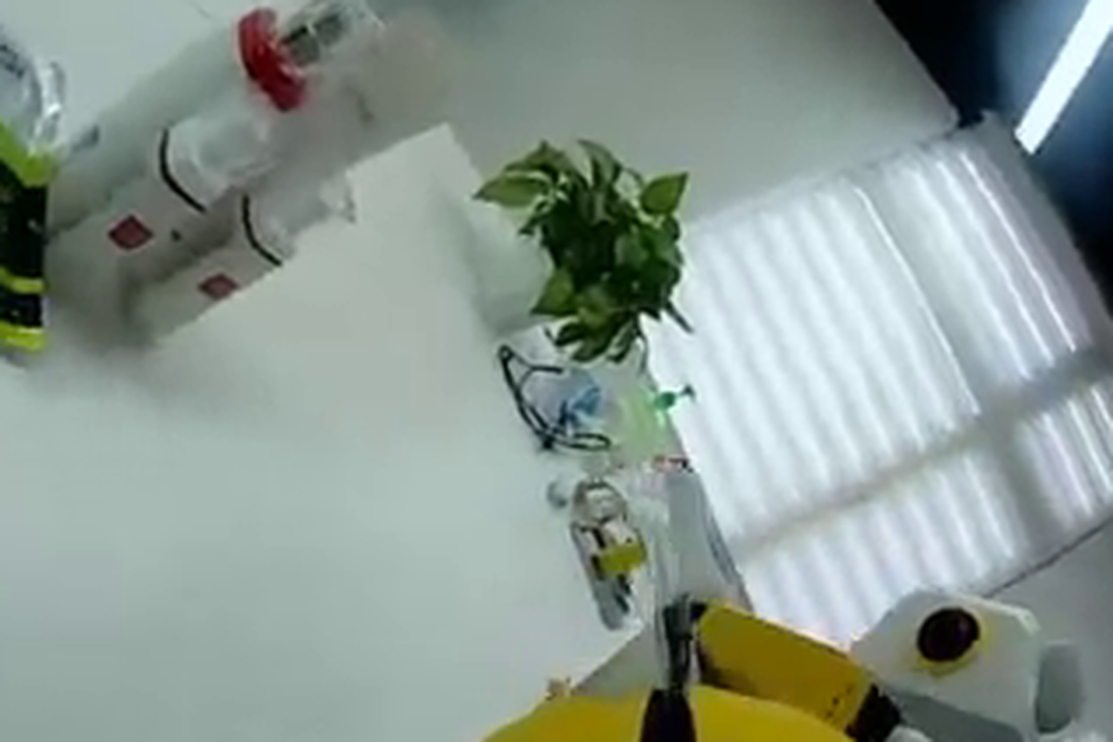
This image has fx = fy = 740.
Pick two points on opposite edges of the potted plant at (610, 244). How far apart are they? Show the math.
Real span: about 31.7 cm
Edge pixels: (565, 152), (646, 319)
Span in pixels = sqrt((646 - 565)^2 + (319 - 152)^2) = 186 px
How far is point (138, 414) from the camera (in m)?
0.26
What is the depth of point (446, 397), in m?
0.74
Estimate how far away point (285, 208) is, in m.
0.28
